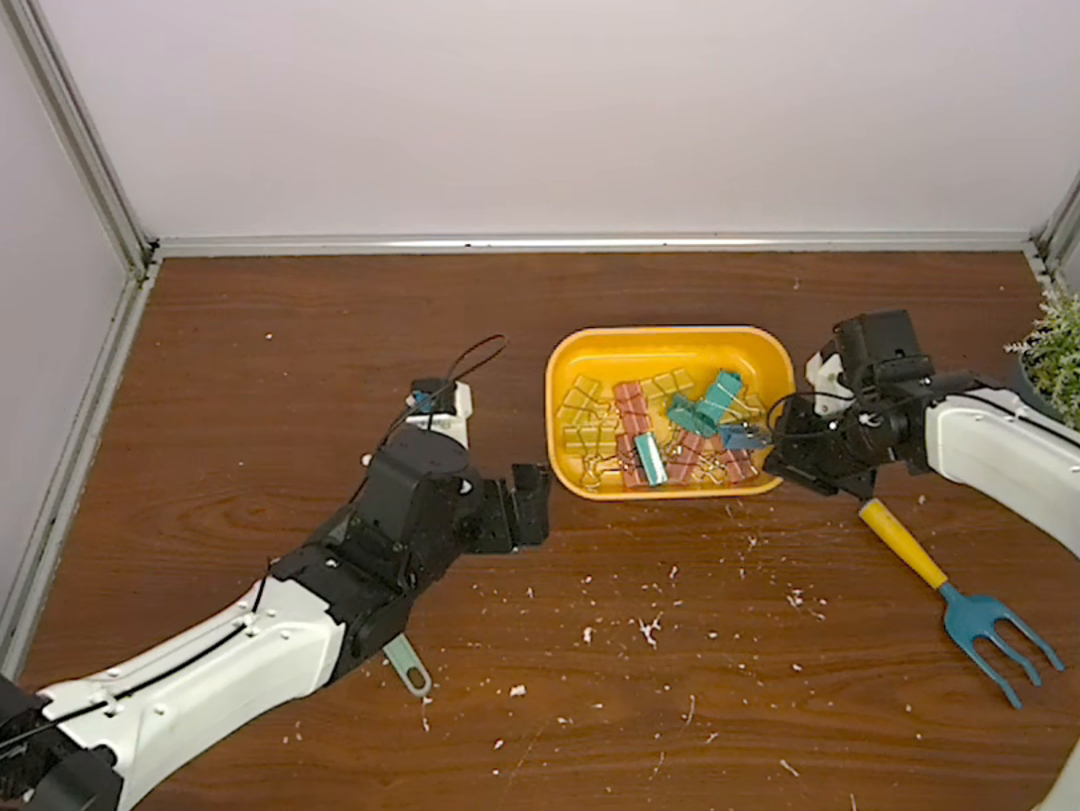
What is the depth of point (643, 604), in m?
0.928
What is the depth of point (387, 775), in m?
0.834
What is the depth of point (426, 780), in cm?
83.0
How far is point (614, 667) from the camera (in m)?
0.888
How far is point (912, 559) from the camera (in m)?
0.941
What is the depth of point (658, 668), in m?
0.888
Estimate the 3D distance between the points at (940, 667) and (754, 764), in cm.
20.6
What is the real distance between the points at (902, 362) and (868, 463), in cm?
9.4
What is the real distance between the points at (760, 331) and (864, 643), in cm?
30.9
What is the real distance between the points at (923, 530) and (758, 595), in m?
0.187
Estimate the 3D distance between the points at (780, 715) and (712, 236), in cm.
63.8
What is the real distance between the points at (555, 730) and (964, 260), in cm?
78.6
